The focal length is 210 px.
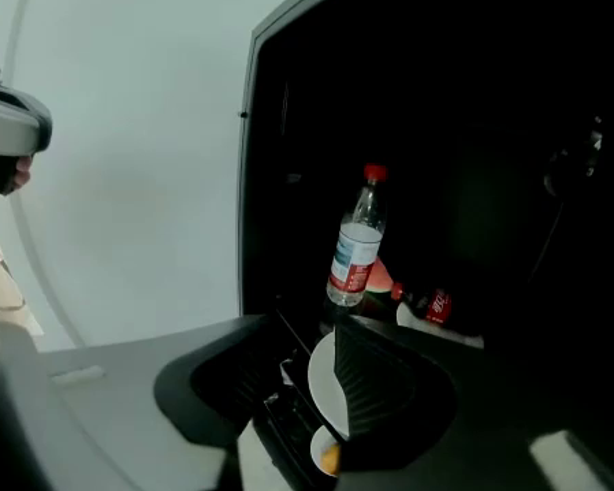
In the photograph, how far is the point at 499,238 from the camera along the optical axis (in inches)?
7.83

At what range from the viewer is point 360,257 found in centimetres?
26.3

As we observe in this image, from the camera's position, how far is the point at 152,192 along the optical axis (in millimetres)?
268

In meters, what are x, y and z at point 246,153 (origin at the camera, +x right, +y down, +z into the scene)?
(-0.064, -0.095, 0.200)

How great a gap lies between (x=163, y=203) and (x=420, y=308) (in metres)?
0.418

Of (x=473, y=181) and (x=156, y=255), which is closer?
(x=473, y=181)

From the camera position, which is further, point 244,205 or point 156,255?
point 156,255

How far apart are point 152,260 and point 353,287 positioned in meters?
0.338

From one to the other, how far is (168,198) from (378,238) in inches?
12.43

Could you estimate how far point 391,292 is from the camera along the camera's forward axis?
0.311 metres

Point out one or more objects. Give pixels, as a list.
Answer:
- small dish (323, 458)
- clear bottle (354, 241)

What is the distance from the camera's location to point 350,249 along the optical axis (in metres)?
0.263

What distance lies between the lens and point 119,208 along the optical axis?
25.6cm

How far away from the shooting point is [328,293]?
1.054 ft

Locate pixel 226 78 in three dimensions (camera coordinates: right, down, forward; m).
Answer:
(-0.120, -0.238, 0.232)

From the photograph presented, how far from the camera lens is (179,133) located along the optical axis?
246mm

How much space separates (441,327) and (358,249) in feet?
0.541
